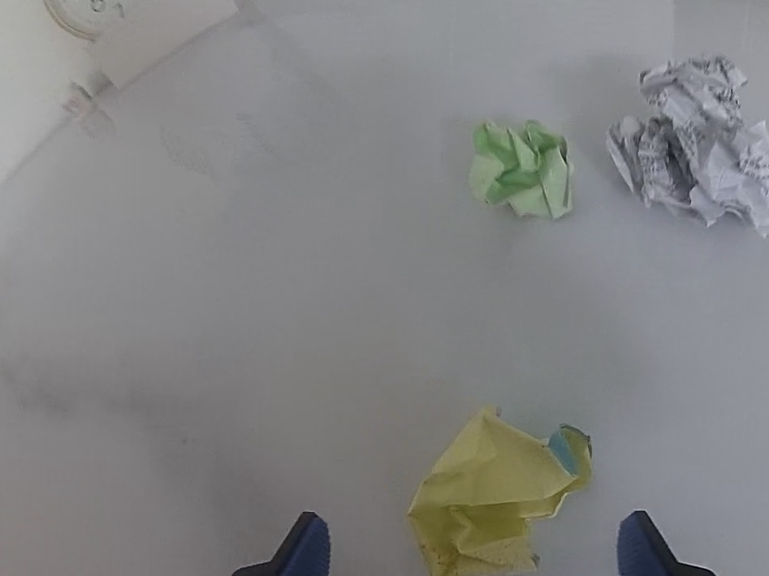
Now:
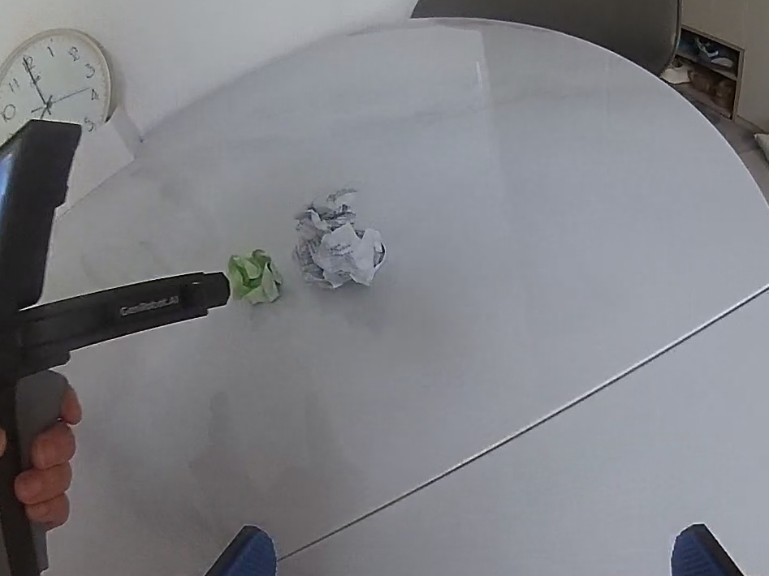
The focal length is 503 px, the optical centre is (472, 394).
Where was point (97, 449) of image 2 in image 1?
[192, 454]
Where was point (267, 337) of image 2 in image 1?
[565, 287]
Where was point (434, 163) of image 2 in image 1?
[762, 59]
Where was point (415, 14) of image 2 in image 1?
out of view
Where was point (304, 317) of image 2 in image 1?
[639, 263]
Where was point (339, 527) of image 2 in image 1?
out of view
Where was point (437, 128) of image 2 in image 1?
[736, 13]
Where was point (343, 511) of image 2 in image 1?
out of view
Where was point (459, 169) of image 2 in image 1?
out of view
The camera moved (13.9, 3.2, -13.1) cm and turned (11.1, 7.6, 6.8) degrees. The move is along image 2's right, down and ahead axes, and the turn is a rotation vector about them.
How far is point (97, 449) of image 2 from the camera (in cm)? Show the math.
Same point in image 1: (192, 454)
Lens distortion: too large to triangulate
Depth by eye ≈ 28.6 cm
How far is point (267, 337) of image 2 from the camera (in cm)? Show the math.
Same point in image 1: (565, 287)
Lens distortion: too large to triangulate
Depth by eye ≈ 30.5 cm
